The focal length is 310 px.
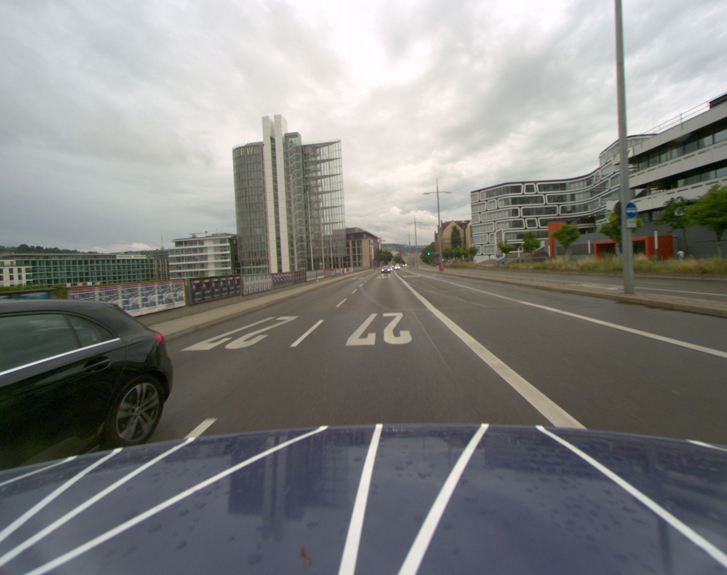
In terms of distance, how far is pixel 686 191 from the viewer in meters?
37.7

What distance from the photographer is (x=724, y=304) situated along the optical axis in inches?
421

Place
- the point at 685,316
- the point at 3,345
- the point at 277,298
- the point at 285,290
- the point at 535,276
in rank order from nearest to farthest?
the point at 3,345 → the point at 685,316 → the point at 277,298 → the point at 285,290 → the point at 535,276

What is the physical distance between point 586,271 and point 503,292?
63.7 feet

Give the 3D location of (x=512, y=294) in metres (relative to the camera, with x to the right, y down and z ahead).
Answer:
(8.12, 0.34, 16.68)

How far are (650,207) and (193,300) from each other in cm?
5932

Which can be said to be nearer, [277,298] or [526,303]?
[526,303]

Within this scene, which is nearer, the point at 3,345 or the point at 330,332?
the point at 3,345

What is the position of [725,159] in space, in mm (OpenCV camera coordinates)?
(40628, -14309, 32098)

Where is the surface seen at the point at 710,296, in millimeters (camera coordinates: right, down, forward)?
(15554, 402, 13241)

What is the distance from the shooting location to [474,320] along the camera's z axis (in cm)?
987

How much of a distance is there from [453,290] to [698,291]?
1241cm

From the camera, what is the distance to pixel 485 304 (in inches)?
532

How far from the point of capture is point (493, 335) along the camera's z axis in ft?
25.6

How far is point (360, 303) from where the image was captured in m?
13.6

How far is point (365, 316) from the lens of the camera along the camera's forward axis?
10.4 m

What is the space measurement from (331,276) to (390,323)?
94.5ft

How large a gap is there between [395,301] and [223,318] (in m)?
8.23

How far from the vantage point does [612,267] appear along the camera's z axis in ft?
89.1

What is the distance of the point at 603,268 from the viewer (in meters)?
28.3

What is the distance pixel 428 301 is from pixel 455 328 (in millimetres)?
6728

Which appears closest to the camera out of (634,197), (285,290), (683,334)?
(683,334)

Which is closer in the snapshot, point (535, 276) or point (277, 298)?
point (277, 298)
